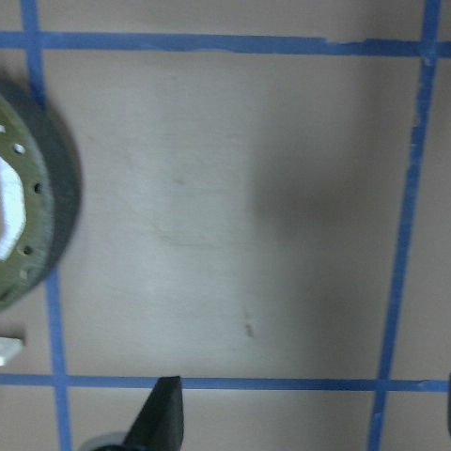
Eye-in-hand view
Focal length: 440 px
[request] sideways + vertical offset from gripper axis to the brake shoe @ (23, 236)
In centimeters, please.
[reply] Left 17.6 cm and up 3.8 cm.
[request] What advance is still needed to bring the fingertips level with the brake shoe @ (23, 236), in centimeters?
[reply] About 12.0 cm.
